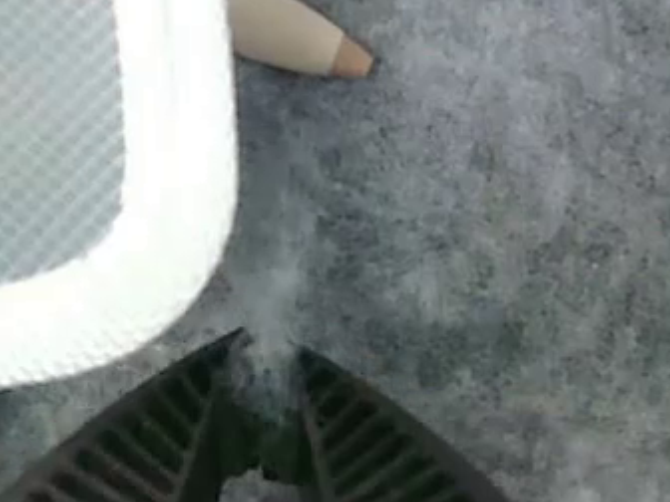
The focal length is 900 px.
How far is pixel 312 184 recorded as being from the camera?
137 millimetres

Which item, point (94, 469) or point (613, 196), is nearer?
point (94, 469)

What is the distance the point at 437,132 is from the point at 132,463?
0.068m

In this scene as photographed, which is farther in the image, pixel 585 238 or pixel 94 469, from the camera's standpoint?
pixel 585 238

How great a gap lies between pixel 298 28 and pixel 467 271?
4.5 cm

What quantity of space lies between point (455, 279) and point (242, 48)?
0.048m

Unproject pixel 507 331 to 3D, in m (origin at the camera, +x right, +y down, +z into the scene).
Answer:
(0.027, 0.012, 0.139)

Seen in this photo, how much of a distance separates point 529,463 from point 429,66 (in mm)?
63

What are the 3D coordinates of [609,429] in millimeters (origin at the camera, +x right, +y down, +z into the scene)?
(42, 27, 140)

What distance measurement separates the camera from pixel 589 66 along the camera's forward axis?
14.2 centimetres

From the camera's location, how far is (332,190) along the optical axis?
0.450 ft

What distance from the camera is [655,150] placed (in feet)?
0.469

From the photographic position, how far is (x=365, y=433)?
0.360ft

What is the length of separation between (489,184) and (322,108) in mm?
29

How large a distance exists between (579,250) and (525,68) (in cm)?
3.0

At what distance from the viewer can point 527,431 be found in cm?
13.9

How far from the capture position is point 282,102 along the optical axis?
13.7cm

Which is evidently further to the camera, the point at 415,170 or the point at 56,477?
the point at 415,170

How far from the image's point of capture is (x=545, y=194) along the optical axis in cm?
14.1

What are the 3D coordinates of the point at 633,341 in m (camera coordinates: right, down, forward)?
(0.046, 0.014, 0.141)

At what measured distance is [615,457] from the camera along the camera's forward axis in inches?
5.51
